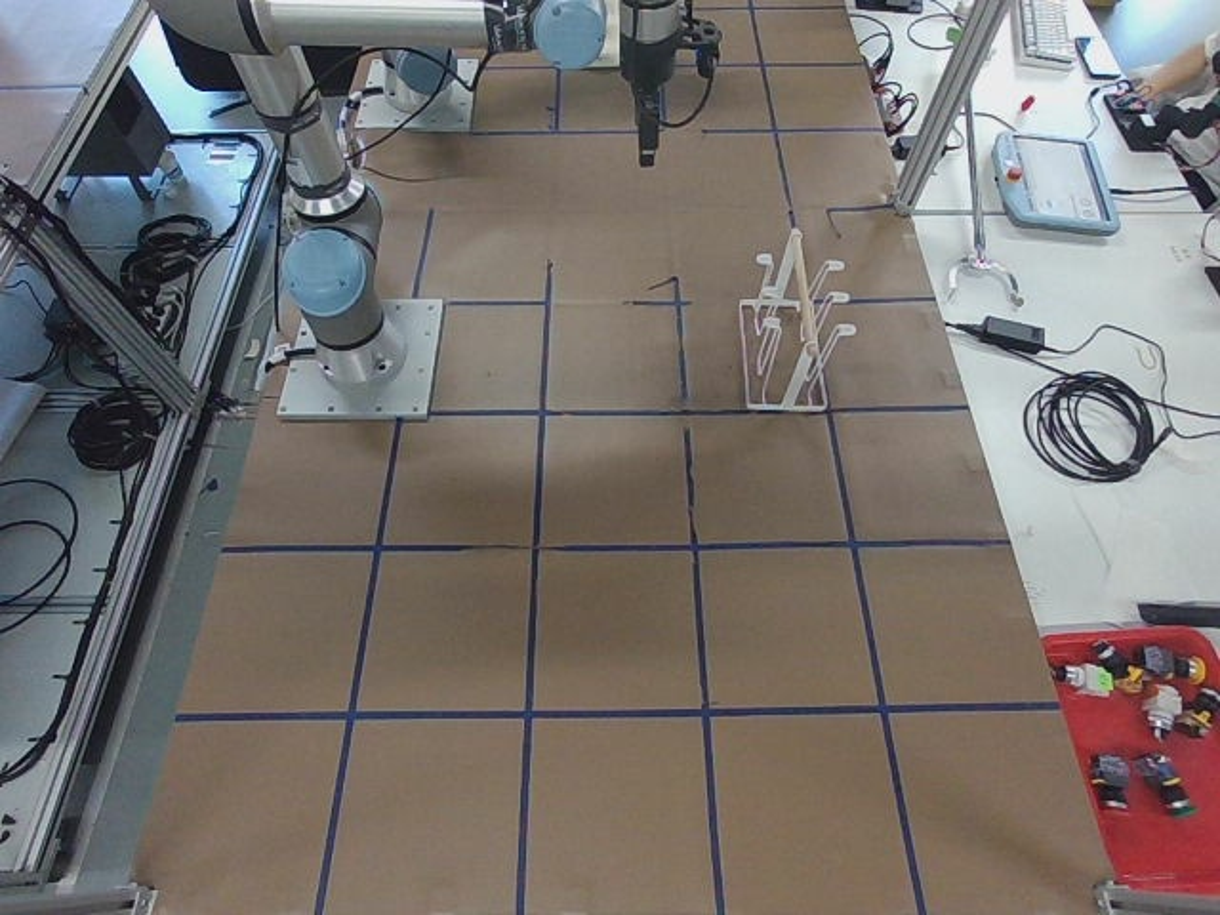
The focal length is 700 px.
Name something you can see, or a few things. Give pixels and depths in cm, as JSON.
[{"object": "red parts tray", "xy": [1129, 692], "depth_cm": 100.8}, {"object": "coiled black cable", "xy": [1089, 424], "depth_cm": 123.8}, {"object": "white wire cup rack", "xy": [790, 338], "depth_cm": 123.7}, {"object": "aluminium frame post", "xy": [976, 37], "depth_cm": 110.1}, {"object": "blue teach pendant", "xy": [1047, 180], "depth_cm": 151.5}, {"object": "metal grabber tool", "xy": [980, 260], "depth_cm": 143.2}]
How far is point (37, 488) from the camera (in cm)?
185.6
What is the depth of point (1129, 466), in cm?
118.8
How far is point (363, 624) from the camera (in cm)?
100.6
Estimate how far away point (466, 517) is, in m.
1.09
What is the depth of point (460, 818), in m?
0.89
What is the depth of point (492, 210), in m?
1.42
